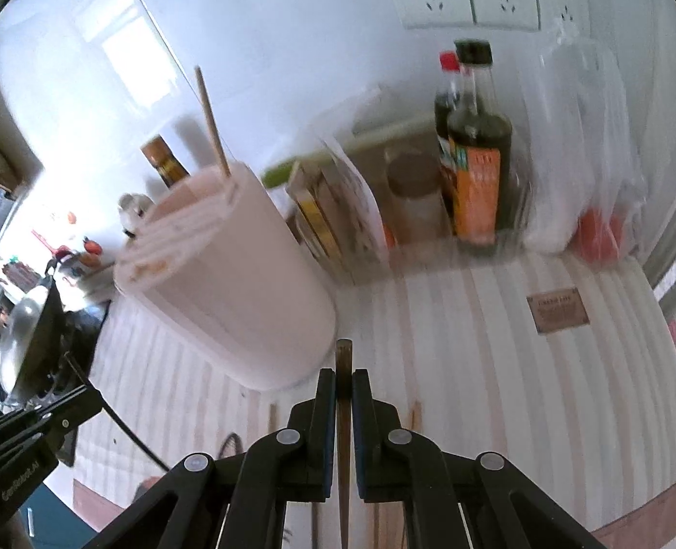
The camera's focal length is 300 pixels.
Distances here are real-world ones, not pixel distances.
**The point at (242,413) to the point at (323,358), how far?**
12 centimeters

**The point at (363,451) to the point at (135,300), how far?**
19 centimeters

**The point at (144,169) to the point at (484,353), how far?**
53 centimeters

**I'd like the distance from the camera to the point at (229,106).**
32 centimeters

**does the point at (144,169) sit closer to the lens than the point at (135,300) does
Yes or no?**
no

